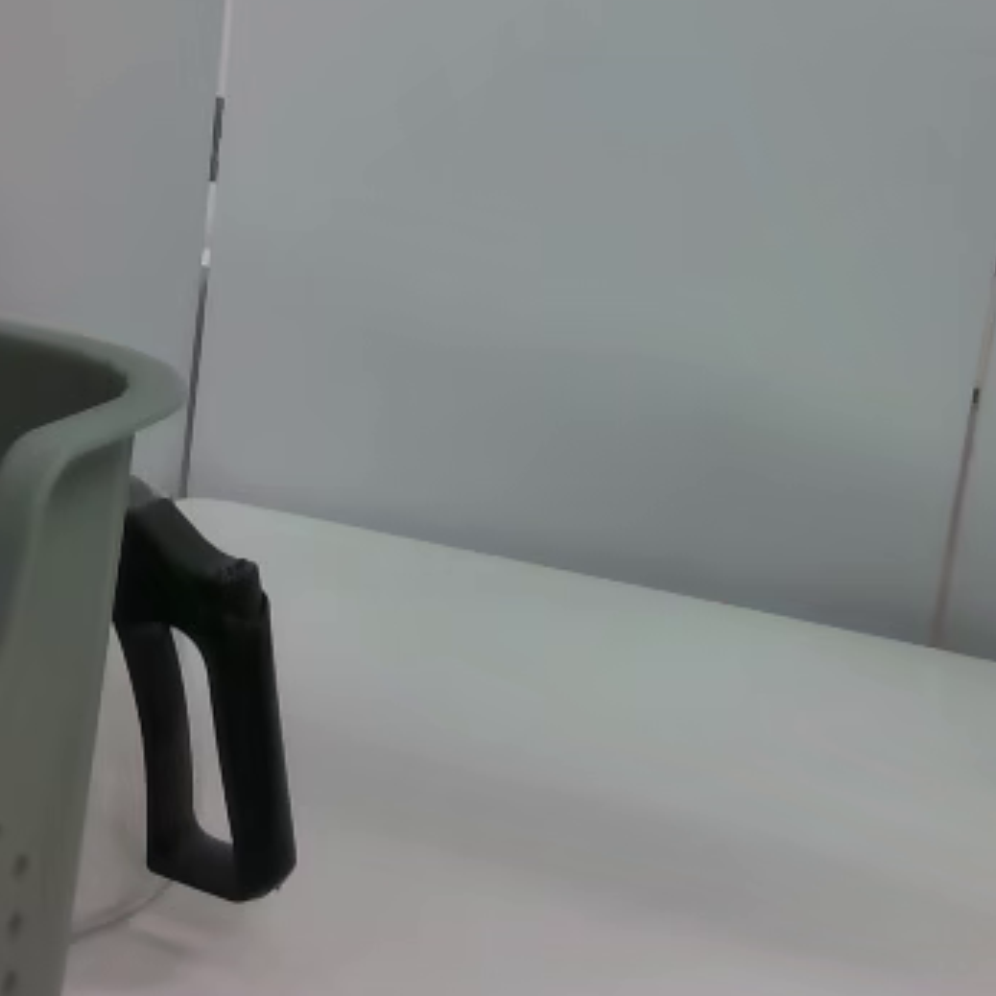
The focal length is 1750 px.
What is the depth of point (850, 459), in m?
0.838
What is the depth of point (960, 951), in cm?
54.6
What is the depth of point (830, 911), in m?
0.559
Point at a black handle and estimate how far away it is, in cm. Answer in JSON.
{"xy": [177, 582], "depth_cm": 46.5}
